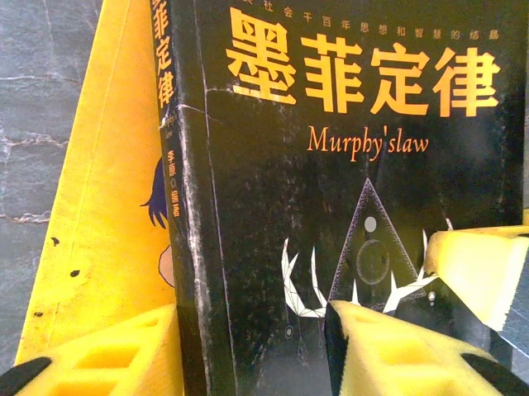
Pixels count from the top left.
- Would a small leftward shift of the gripper, as seen by the wrist camera, take it away from or toward the yellow book at (x=108, y=207)?
= toward
- Should a hand pushing the yellow book at (x=108, y=207) toward the gripper rest on its left side, camera's view?
= yes
